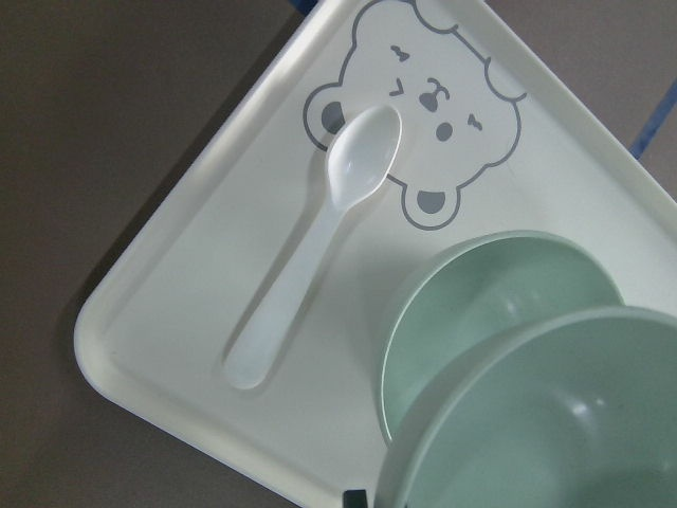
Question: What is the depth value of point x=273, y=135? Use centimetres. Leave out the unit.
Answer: 24.3

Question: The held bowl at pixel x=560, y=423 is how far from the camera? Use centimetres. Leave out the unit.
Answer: 19.6

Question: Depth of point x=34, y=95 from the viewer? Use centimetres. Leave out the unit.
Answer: 21.7

